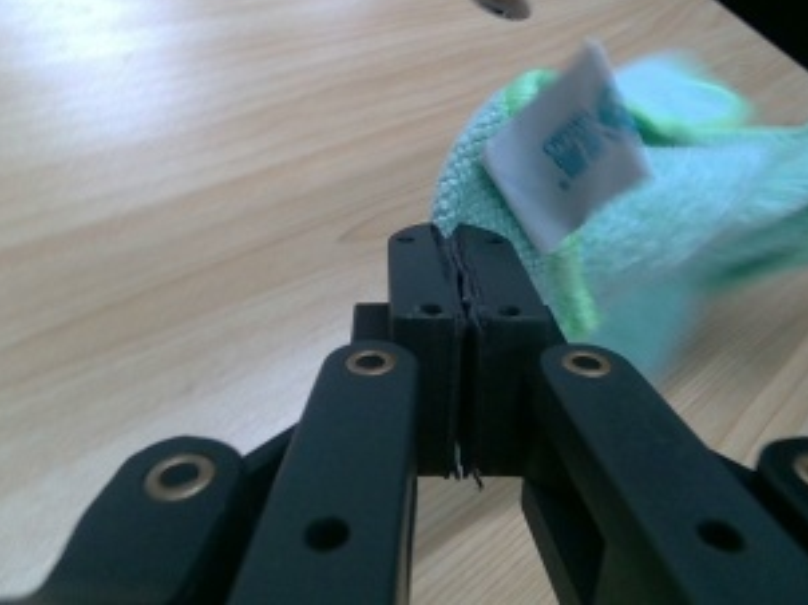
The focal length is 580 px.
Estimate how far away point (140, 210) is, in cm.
22.1
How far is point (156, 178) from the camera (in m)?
0.232
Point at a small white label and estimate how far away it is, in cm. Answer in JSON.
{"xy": [563, 159], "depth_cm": 10.7}
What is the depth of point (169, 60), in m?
0.272
